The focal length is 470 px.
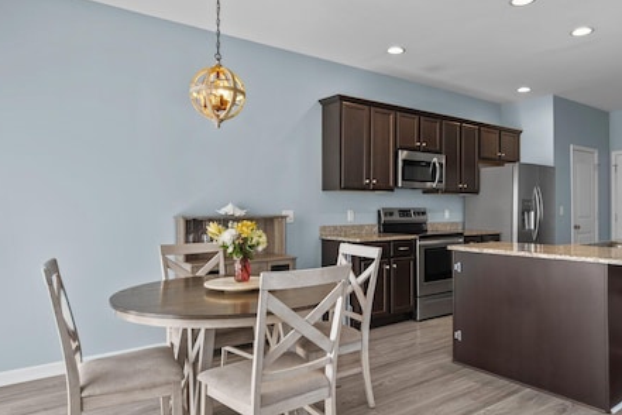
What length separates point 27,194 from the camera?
350cm

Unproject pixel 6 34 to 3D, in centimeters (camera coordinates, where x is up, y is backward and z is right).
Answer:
(117, -345, -204)

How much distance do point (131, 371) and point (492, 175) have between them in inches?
191

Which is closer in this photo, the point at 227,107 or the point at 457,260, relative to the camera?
the point at 227,107

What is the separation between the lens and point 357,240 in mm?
4484

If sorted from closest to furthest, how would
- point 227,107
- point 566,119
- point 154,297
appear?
point 154,297
point 227,107
point 566,119

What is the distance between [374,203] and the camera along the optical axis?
5263 millimetres

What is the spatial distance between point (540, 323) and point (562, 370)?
0.97 feet

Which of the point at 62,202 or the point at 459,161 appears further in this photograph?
the point at 459,161

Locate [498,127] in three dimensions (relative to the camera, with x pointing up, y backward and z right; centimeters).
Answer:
(106, -602, 250)

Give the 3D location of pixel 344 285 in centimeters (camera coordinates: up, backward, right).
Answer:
(-34, -203, 15)

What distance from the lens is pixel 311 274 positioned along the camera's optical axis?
6.12ft

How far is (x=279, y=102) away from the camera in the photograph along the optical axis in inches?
181

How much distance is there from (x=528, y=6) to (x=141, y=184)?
3.28m

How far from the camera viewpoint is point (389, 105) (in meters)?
4.95

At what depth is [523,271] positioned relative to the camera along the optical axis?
294 cm

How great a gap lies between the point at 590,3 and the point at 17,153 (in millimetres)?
4191

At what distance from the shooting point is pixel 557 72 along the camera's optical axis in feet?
16.2

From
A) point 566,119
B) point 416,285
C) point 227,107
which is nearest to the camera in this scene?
point 227,107

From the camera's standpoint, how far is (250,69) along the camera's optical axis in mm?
4413

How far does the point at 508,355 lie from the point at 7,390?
3338 mm

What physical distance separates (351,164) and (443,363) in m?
2.11

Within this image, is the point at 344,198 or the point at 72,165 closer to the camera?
the point at 72,165
